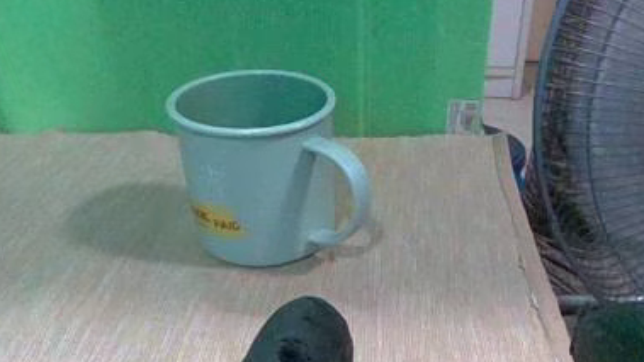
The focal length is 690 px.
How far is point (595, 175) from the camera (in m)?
0.527
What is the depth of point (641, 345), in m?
0.080
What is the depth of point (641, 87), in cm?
49.7
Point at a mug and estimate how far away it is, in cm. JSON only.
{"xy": [264, 155], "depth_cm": 31.4}
